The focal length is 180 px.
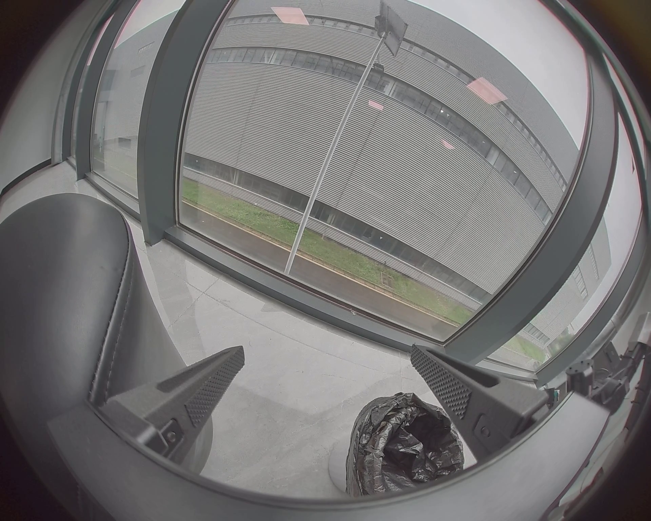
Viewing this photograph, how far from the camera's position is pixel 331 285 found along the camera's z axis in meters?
0.644

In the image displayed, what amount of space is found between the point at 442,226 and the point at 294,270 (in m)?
0.518

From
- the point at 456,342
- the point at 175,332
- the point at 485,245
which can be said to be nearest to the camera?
the point at 175,332

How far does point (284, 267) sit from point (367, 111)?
0.558m

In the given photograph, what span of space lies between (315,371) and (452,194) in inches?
26.10

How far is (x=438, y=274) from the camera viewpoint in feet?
1.794

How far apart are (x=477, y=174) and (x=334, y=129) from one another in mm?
425

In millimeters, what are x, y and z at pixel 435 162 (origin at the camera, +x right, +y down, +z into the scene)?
(298, -267, 389)

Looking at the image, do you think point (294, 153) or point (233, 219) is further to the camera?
point (233, 219)

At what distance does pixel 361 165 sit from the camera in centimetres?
43.5

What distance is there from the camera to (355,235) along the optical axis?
536mm

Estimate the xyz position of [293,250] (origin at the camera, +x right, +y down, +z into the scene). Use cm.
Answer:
(-11.1, -3.7, 59.5)

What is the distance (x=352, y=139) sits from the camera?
0.406m

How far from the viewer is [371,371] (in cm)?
54.9

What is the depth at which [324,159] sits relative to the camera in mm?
442

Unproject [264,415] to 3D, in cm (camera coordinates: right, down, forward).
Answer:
(-14.8, 37.4, 32.7)

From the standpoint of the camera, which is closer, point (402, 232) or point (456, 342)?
point (402, 232)

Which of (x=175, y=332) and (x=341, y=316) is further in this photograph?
(x=341, y=316)

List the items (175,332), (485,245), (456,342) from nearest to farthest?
(175,332) < (485,245) < (456,342)

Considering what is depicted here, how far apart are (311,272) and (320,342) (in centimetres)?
24.8

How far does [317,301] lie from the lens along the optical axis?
25.53 inches

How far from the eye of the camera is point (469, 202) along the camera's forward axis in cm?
41.6

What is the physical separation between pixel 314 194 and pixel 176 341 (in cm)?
56.6
